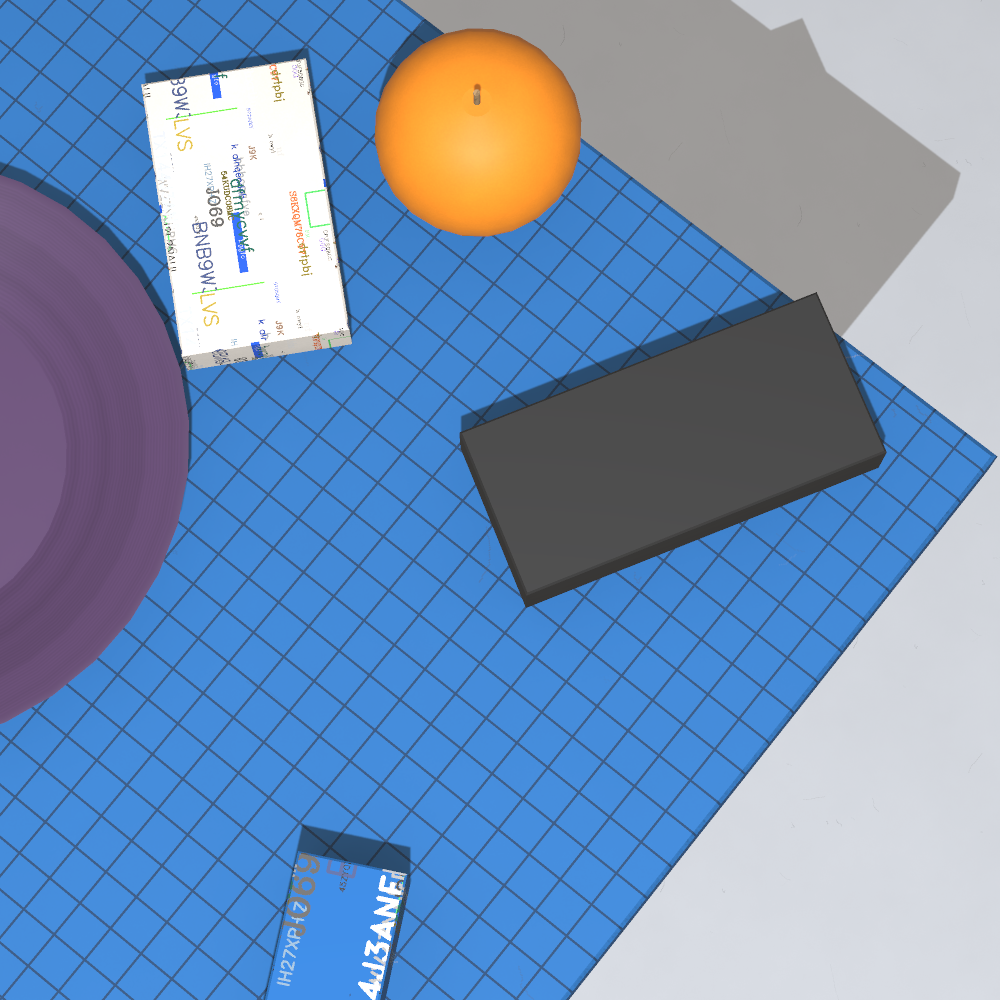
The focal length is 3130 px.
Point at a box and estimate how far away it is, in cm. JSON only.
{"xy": [246, 214], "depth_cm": 117.5}
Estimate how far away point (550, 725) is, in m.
1.159
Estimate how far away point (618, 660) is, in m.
1.163
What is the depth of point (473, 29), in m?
1.159
